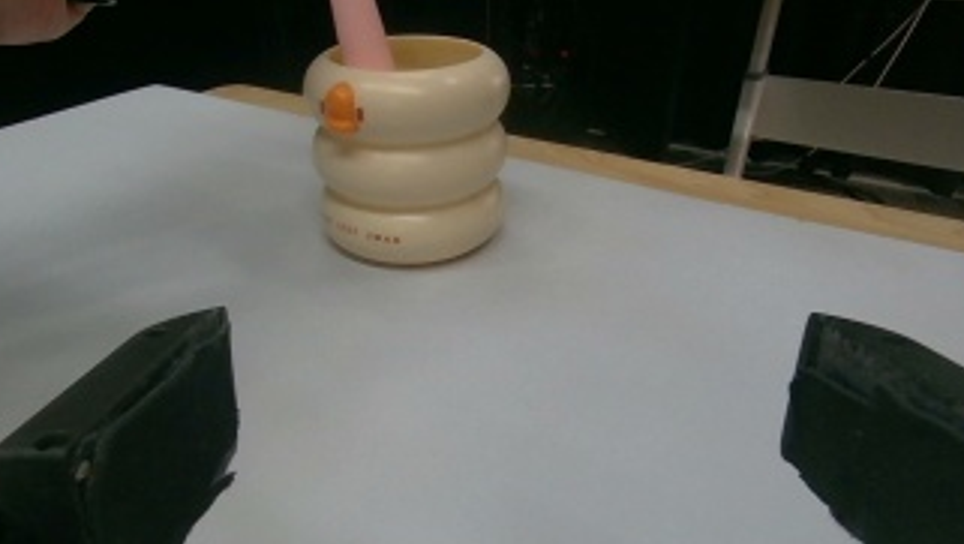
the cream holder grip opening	0.096 m
